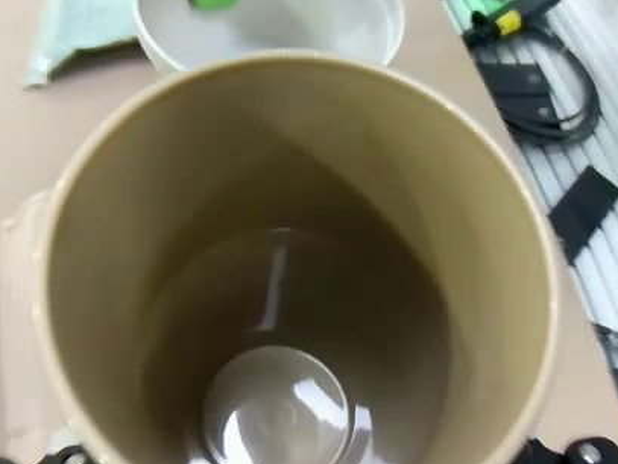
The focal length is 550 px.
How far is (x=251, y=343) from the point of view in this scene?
6.78 inches

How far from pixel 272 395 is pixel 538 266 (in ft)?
0.334

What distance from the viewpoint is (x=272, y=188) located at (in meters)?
0.139

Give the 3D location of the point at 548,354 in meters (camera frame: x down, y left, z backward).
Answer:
(0.019, -0.038, -0.080)

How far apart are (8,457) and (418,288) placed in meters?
0.398

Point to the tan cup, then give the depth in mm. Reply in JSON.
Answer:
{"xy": [295, 297], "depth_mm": 163}

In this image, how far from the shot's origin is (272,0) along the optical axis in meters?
0.256

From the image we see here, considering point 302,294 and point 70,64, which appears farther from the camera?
point 70,64

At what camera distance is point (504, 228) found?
0.103 metres

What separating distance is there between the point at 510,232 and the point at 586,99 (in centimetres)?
71.9

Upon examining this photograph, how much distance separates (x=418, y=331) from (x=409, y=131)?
0.186 ft

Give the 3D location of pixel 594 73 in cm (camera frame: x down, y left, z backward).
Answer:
(-23.9, -43.2, -73.4)

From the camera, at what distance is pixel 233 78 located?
10.7cm

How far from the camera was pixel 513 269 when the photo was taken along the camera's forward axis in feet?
0.334

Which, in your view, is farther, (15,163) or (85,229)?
(15,163)

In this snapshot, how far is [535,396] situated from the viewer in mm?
76

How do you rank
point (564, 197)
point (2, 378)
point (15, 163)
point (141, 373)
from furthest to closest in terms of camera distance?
point (564, 197)
point (15, 163)
point (2, 378)
point (141, 373)

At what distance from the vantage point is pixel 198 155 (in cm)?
12.0
